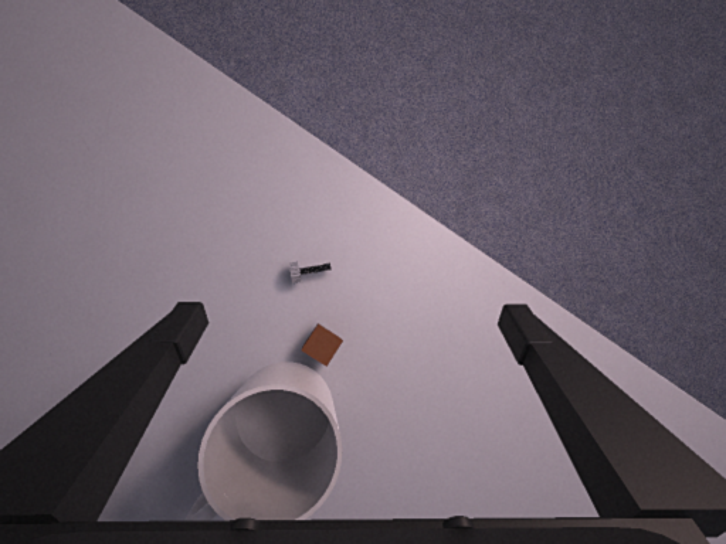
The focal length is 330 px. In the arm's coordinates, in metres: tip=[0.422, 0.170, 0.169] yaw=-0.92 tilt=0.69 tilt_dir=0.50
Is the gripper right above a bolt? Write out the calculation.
Bolt: pixel (305, 269)
Where the gripper would land if lowered vertically: (328, 309)
Error right in the picture: about -0.022 m
Error up in the picture: about 0.036 m
Picture right, in the arm's axes = (cos(yaw), sin(yaw)) = (cos(-0.92), sin(-0.92)) = (0.606, -0.796)
Picture up, in the arm's axes = (-sin(yaw), cos(yaw)) = (0.796, 0.606)
Move = error right * picture right + error up * picture up = -0.022 * (0.606, -0.796) + 0.036 * (0.796, 0.606) = (0.015, 0.039) m
Target = tip + move = (0.422, 0.170) + (0.015, 0.039) = (0.437, 0.209) m
Distance to move = sqrt(0.015^2 + 0.039^2) = 0.042 m
Lined up (within 0.02 m)? 0.042 >= 0.02, so no
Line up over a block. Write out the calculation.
Block: pixel (322, 344)
Where the gripper would land if lowered vertically: (328, 309)
Error right in the picture: about -0.006 m
Error up in the picture: about -0.029 m
Picture right, in the arm's axes = (cos(yaw), sin(yaw)) = (cos(-0.92), sin(-0.92)) = (0.606, -0.796)
Picture up, in the arm's axes = (-sin(yaw), cos(yaw)) = (0.796, 0.606)
Move = error right * picture right + error up * picture up = -0.006 * (0.606, -0.796) + (-0.029) * (0.796, 0.606) = (-0.027, -0.013) m
Target = tip + move = (0.422, 0.170) + (-0.027, -0.013) = (0.395, 0.157) m
Distance to move = sqrt((-0.027)^2 + (-0.013)^2) = 0.030 m
Lined up to begin with (within 0.02 m)? 0.030 >= 0.02, so no
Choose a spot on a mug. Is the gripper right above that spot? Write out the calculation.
Mug: pixel (271, 448)
Where the gripper would land if lowered vertically: (328, 309)
Error right in the picture: about -0.047 m
Error up in the picture: about -0.118 m
Picture right, in the arm's axes = (cos(yaw), sin(yaw)) = (cos(-0.92), sin(-0.92)) = (0.606, -0.796)
Picture up, in the arm's axes = (-sin(yaw), cos(yaw)) = (0.796, 0.606)
Move = error right * picture right + error up * picture up = -0.047 * (0.606, -0.796) + (-0.118) * (0.796, 0.606) = (-0.122, -0.034) m
Target = tip + move = (0.422, 0.170) + (-0.122, -0.034) = (0.300, 0.136) m
Distance to move = sqrt((-0.122)^2 + (-0.034)^2) = 0.127 m
Lined up (within 0.02 m)? 0.127 >= 0.02, so no
